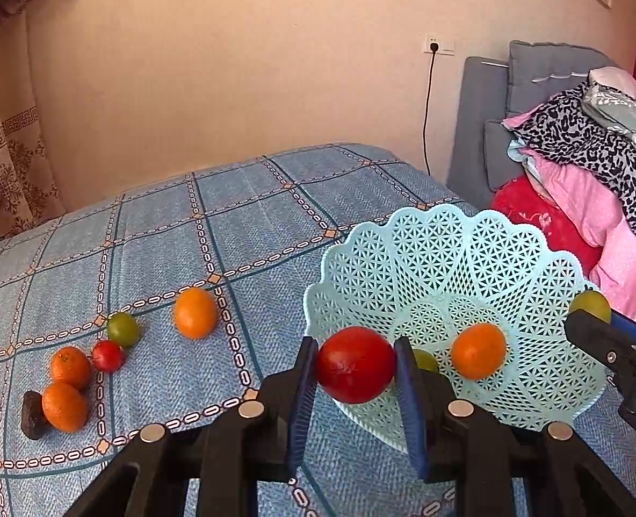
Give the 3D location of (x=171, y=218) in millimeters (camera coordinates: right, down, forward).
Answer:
(-193, -52, 401)

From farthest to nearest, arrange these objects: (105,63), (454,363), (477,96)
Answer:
(477,96) > (105,63) > (454,363)

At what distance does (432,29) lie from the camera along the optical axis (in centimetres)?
108.0

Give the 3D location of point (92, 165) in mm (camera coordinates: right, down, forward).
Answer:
(-794, -320, 922)

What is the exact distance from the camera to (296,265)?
31.6 cm

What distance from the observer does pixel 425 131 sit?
1.379m

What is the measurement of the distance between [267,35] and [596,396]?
3.927 feet

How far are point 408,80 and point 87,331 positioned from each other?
4.508 feet

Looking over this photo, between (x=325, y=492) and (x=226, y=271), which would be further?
(x=226, y=271)

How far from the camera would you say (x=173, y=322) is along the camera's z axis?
0.885 feet

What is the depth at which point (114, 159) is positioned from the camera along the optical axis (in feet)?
3.120

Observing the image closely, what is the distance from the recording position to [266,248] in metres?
0.340

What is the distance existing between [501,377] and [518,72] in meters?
1.485

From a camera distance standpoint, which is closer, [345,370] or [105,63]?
[345,370]

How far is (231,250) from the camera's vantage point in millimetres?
337

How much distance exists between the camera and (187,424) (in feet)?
0.646

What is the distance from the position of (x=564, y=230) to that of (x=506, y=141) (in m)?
0.464
